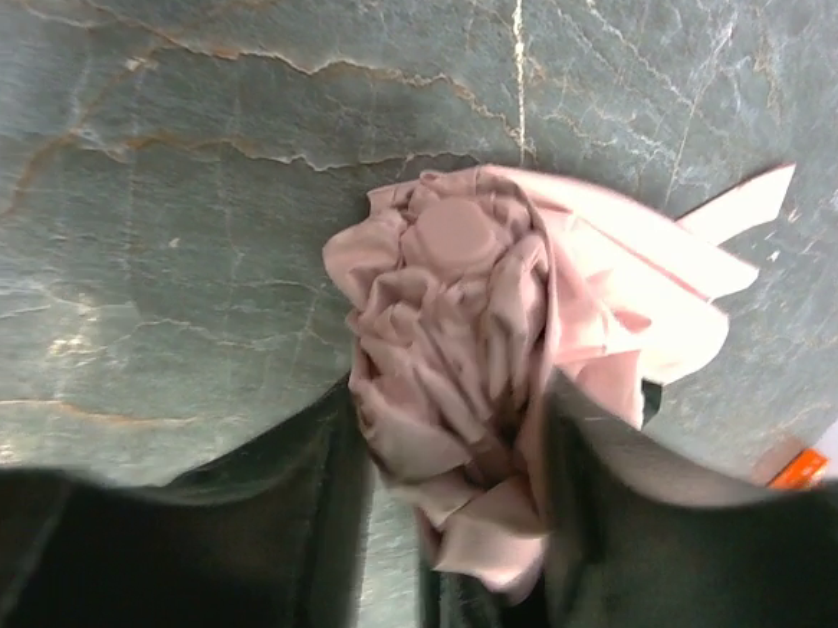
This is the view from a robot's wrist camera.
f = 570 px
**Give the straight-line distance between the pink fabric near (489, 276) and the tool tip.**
3.6 cm

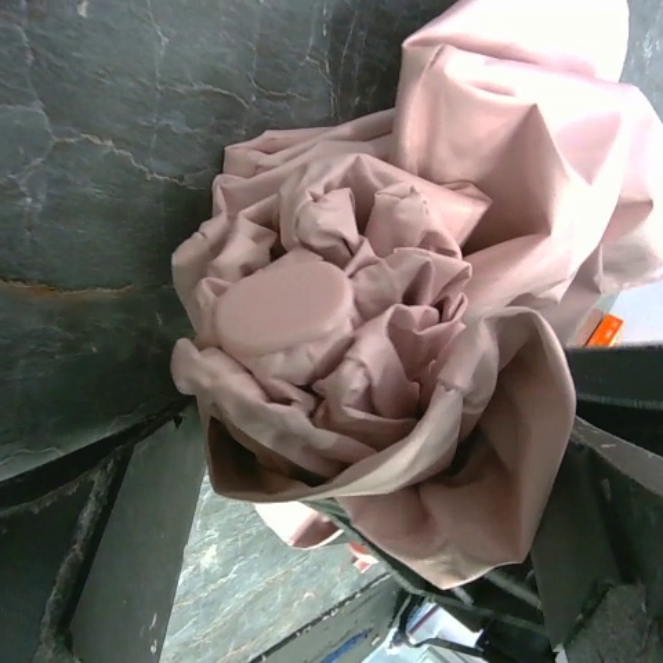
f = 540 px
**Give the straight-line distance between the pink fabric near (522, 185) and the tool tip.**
7.1 cm

